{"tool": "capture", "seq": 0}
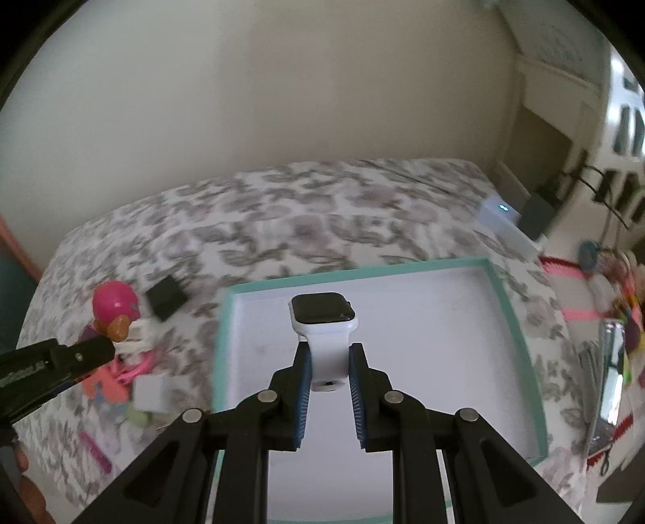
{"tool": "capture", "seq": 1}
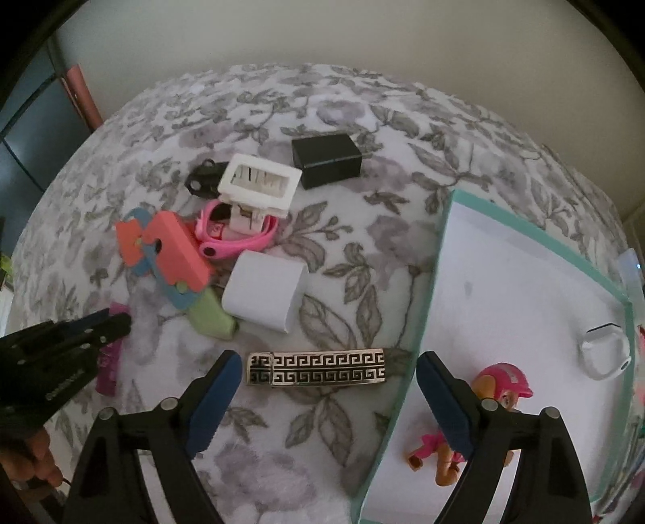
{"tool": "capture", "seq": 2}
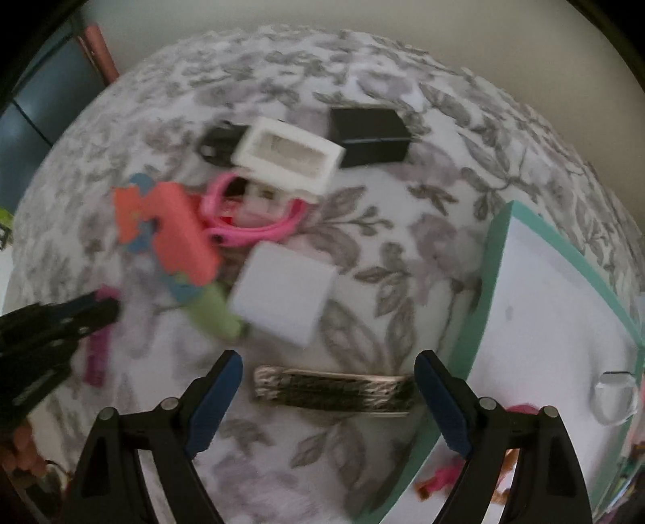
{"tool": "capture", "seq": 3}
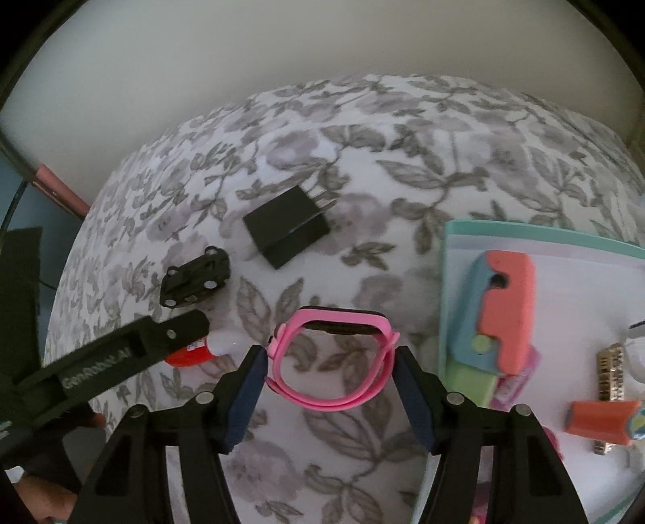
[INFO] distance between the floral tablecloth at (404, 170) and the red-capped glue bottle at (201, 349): 20.9 centimeters
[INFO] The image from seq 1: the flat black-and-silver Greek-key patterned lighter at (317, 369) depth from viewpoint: 13.3 centimeters
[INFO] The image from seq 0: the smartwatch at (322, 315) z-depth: 11.8 centimeters
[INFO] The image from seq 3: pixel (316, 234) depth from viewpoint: 17.4 centimeters
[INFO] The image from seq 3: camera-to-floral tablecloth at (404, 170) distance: 18.4 centimeters
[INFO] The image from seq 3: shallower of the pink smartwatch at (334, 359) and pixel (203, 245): the pink smartwatch at (334, 359)
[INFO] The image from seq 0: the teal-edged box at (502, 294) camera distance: 21.8 centimeters
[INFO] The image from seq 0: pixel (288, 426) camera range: 6.7 centimeters
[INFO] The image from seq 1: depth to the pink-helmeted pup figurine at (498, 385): 10.2 centimeters
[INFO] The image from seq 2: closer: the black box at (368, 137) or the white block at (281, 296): the white block
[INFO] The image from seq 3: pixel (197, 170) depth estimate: 28.0 centimeters
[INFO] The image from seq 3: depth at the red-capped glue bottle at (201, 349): 15.5 centimeters
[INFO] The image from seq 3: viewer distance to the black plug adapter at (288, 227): 16.0 centimeters
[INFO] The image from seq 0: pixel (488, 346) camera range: 21.0 centimeters
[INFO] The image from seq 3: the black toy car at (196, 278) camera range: 17.4 centimeters
